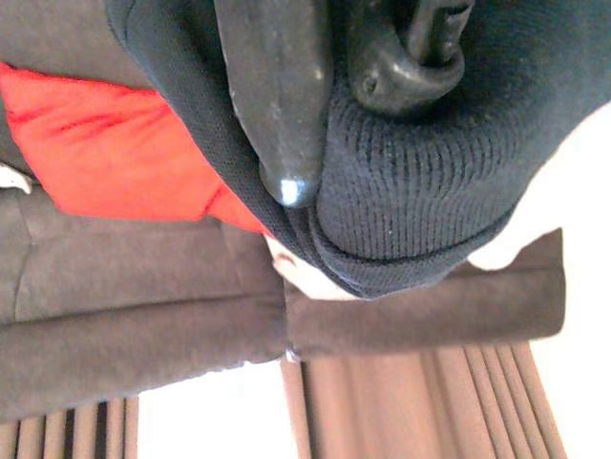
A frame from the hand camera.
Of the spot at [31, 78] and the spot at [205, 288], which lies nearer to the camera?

The spot at [31, 78]

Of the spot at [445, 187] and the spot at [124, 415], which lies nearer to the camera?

The spot at [445, 187]

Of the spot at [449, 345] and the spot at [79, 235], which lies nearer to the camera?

The spot at [79, 235]

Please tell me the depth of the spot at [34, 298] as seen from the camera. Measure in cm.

81 cm

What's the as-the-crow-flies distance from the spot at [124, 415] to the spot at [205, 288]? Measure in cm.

49 cm

